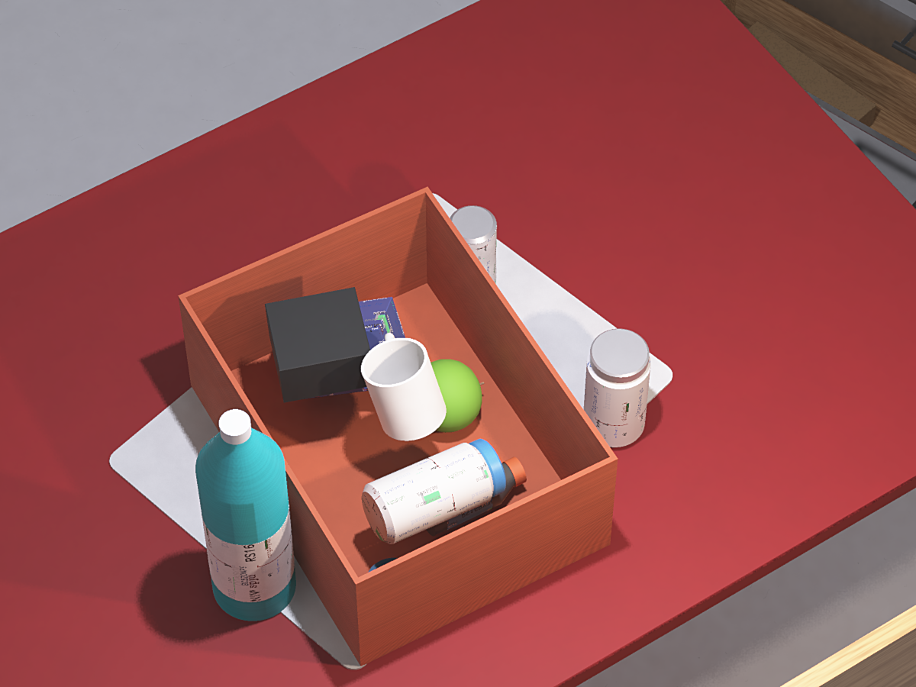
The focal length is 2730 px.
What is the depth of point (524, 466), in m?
2.96
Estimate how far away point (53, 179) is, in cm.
427.3
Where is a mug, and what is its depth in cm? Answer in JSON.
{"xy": [404, 388], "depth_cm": 279.2}
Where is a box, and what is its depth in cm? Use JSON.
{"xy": [317, 343], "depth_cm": 284.6}
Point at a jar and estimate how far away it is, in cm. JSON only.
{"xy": [433, 491], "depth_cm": 280.5}
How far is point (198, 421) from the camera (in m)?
3.00
